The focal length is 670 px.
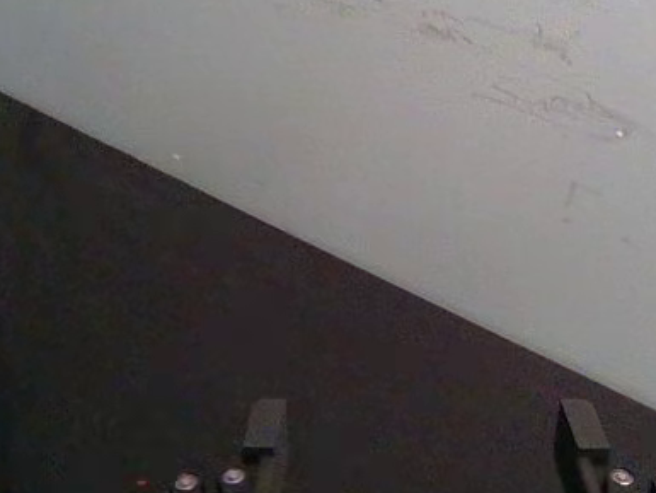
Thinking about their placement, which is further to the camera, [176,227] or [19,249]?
[176,227]

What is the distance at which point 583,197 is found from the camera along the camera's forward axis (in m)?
0.386

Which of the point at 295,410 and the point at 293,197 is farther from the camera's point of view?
the point at 293,197

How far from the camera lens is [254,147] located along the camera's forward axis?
45.3 centimetres

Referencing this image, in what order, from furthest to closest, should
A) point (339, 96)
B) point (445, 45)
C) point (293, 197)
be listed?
point (293, 197) > point (339, 96) > point (445, 45)

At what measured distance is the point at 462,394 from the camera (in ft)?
1.217

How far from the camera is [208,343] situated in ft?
1.146

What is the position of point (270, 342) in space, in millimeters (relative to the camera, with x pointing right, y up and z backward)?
(-30, -50, -363)

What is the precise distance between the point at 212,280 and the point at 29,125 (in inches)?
7.38

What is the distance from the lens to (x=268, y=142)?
44.8cm

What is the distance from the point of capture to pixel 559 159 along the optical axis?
1.255ft

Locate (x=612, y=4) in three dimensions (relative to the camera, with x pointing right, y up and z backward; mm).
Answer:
(152, 130, -339)

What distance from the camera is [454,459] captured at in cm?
33.2

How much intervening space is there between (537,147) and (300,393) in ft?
0.637

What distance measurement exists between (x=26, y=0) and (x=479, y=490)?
0.428 metres

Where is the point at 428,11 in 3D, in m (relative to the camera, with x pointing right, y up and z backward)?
(0.058, 0.136, -0.377)

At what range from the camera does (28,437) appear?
28.4 cm

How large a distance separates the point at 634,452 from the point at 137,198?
0.335 metres

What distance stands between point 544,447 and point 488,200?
14.7 cm

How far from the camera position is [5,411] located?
0.290m

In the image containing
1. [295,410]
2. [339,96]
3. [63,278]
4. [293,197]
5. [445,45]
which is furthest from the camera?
[293,197]

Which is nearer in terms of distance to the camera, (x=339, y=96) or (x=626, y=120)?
(x=626, y=120)

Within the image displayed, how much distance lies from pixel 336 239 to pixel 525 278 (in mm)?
128
